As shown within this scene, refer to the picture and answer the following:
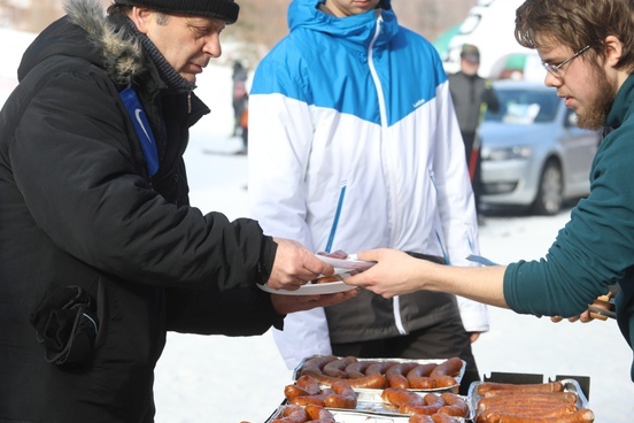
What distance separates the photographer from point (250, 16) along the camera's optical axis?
70.4 metres

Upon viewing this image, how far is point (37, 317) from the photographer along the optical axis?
2.61m

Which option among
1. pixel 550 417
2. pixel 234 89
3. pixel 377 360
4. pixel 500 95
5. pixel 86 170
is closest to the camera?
pixel 86 170

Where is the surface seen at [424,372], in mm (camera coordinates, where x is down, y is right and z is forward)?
(554, 369, 3691)

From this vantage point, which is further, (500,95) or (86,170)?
(500,95)

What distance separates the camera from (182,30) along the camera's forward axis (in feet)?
9.53

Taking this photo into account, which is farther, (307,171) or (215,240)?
(307,171)

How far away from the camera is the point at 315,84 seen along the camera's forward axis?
399 cm

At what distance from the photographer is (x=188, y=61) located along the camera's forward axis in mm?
2958

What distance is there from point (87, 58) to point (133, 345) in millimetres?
740

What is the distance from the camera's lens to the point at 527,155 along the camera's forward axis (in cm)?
1521

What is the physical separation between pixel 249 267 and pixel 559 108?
44.8 feet

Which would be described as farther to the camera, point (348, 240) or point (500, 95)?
point (500, 95)

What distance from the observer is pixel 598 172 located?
262 cm

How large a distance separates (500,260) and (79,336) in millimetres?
9719

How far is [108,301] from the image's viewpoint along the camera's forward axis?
2.68 meters

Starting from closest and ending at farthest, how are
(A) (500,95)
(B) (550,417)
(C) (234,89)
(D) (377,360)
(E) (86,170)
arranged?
(E) (86,170), (B) (550,417), (D) (377,360), (A) (500,95), (C) (234,89)

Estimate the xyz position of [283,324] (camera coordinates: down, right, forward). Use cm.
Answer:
(37, -11, 351)

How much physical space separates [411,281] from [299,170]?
993 mm

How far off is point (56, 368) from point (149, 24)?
0.95 metres

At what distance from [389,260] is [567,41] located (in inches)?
32.8

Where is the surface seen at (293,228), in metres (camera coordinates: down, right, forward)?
(0.06, -0.09, 3.88)

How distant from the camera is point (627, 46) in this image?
104 inches
